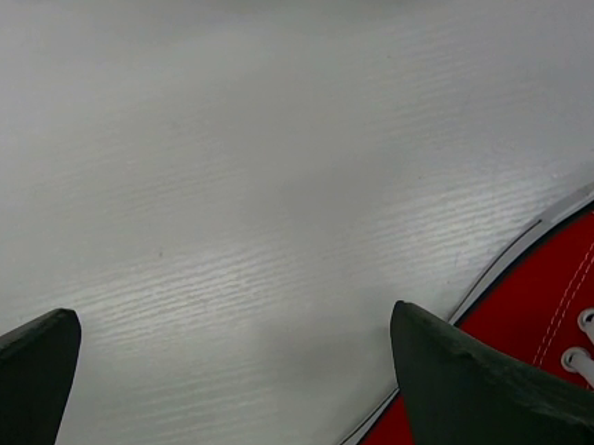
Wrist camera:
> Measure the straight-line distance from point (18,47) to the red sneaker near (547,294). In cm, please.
29.8 centimeters.
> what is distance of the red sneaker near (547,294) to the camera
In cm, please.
21.0 centimeters.
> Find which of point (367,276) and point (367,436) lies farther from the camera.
Point (367,276).
